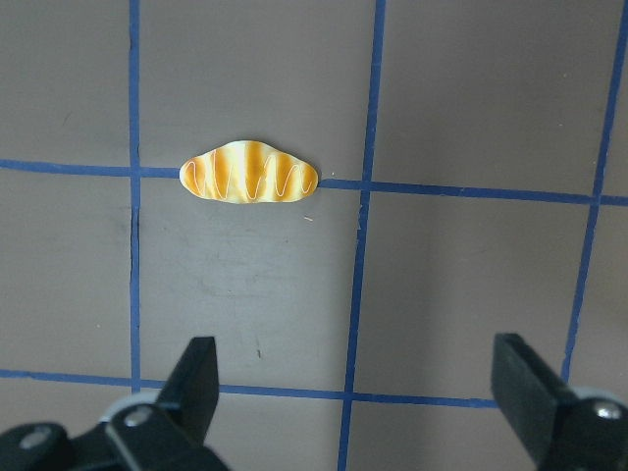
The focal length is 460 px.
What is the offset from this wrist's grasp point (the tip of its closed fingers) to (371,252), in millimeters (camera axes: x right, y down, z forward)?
(40, -19, 320)

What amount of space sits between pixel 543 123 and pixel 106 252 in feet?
1.522

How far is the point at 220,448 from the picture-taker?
1.716ft

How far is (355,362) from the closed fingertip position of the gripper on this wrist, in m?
0.359

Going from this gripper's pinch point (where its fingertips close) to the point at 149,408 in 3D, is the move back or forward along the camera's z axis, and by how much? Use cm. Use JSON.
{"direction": "back", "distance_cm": 5.8}

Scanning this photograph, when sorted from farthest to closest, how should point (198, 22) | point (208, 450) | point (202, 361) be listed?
point (198, 22)
point (202, 361)
point (208, 450)

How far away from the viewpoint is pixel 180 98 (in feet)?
1.483

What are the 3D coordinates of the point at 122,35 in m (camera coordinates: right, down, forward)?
(-0.193, -0.191, 0.442)

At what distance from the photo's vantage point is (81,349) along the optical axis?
0.502 m

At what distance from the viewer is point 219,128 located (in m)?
0.457

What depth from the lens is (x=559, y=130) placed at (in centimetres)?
45.5

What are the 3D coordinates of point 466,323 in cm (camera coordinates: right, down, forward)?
(15.5, 9.6, 49.3)

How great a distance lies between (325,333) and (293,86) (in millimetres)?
257

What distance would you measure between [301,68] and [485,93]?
18.1cm

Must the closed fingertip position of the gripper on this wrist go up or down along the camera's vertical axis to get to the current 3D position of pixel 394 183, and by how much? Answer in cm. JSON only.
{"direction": "up", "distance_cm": 8.9}

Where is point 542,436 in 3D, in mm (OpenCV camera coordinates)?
(54, 49, 111)

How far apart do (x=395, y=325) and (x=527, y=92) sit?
27.0 cm

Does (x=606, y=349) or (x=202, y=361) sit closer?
(x=202, y=361)

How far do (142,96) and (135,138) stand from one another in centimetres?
4.2

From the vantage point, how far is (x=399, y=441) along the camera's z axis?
519mm

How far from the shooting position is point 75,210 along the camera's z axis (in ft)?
1.552

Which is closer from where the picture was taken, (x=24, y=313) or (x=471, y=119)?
(x=471, y=119)

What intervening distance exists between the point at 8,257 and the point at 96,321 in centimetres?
11.3

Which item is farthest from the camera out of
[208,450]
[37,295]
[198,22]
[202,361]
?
[37,295]

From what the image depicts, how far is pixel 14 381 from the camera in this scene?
1.669 ft

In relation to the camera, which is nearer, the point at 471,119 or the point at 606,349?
the point at 471,119

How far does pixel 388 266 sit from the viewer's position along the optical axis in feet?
1.580
